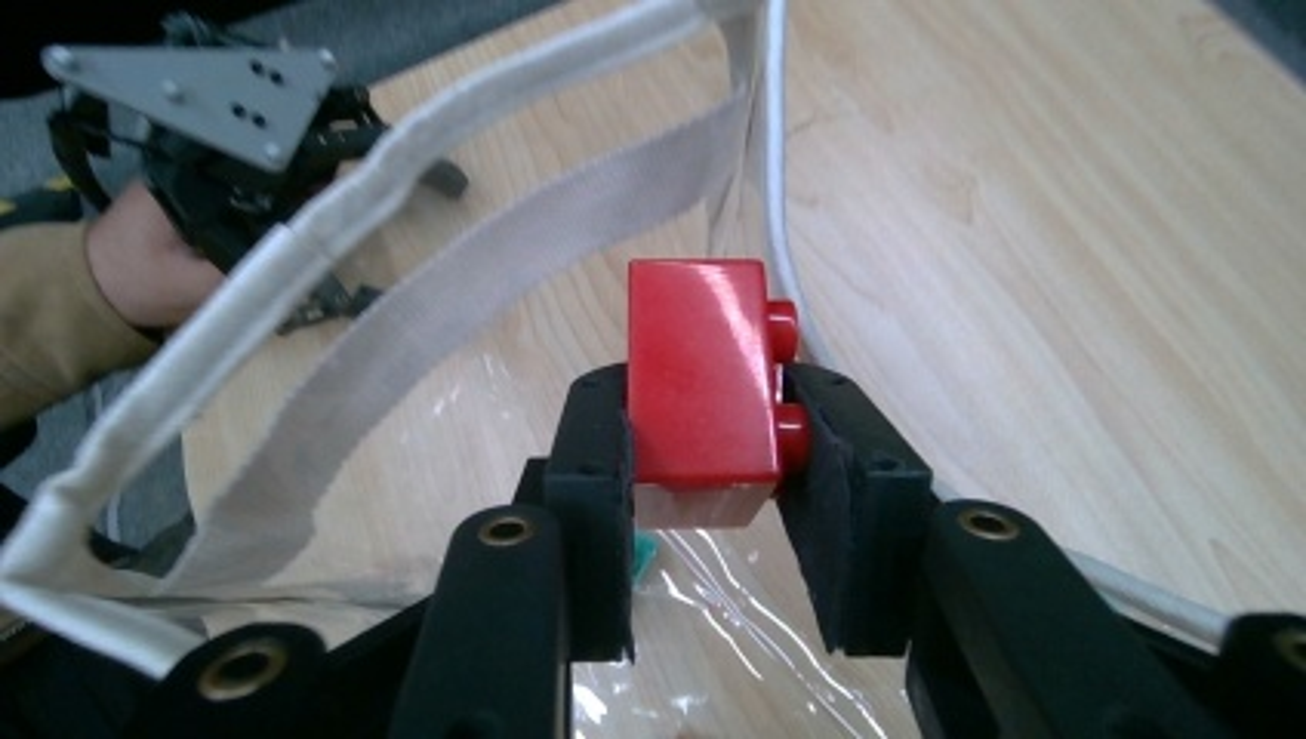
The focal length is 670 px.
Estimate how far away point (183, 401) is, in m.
0.12
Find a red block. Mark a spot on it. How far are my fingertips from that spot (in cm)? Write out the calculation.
Where the fingertips would meet: pixel (704, 421), depth ~ 11.2 cm
Red block: pixel (713, 334), depth ~ 10.2 cm
Forward = object depth - fingertip depth = 10.2 - 11.2 = -1.0 cm
Right of the fingertips ~ 0.0 cm
Down from the fingertips ~ -1.4 cm
Distance = sqrt(forward**2 + right**2 + down**2) = sqrt((-1.0)**2 + 0.0**2 + (-1.4)**2) = 1.7 cm
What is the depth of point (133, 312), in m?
0.34
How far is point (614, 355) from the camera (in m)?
0.33
